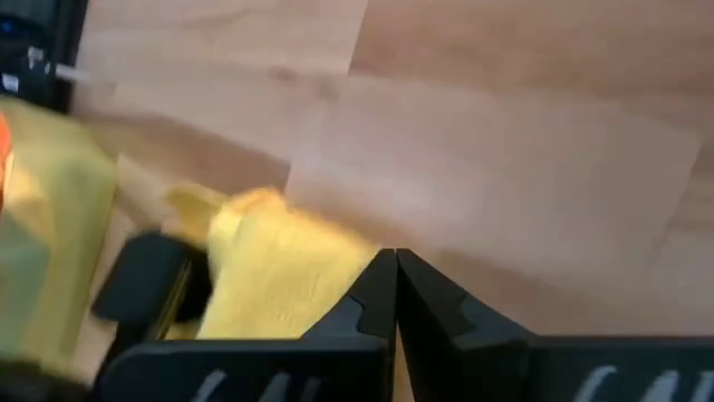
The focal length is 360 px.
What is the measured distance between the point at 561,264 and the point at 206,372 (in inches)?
3.66

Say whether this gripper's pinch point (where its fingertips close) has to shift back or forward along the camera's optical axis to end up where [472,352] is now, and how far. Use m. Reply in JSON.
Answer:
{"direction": "back", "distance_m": 0.059}

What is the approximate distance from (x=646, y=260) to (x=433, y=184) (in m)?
0.062

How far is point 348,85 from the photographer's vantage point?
15.4 cm

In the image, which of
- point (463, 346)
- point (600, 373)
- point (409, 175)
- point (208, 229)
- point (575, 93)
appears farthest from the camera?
point (208, 229)

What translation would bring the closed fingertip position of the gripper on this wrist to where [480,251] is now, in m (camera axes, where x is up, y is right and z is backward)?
(0.003, 0.026, -0.002)

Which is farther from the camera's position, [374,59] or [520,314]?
[374,59]

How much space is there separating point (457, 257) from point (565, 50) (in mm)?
68

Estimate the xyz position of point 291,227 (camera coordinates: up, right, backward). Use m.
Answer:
(-0.009, -0.026, -0.132)

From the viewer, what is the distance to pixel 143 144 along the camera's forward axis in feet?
0.943

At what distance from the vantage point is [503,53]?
114 millimetres

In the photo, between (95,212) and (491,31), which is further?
(95,212)

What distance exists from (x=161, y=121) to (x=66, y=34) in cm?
31.1

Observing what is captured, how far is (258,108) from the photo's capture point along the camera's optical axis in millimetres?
193

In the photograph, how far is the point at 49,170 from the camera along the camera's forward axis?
10.68 inches

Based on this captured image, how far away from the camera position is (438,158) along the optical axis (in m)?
0.124

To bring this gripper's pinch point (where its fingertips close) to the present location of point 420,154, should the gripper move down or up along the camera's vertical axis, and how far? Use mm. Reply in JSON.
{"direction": "up", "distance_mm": 35}

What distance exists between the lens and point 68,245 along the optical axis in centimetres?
29.8

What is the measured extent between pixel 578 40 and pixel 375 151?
7.3 cm

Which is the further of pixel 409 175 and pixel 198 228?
pixel 198 228

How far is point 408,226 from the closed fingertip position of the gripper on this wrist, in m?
0.022

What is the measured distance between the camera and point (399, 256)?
0.323 feet

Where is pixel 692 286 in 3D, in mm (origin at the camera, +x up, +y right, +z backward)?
(-19, 74, -81)

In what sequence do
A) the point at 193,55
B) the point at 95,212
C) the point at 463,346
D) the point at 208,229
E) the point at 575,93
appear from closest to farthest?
the point at 463,346 < the point at 575,93 < the point at 208,229 < the point at 193,55 < the point at 95,212

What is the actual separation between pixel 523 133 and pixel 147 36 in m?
0.331

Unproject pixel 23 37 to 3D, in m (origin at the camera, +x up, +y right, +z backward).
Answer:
(0.198, -0.407, -0.430)

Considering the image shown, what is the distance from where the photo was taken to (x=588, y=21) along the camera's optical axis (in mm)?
100
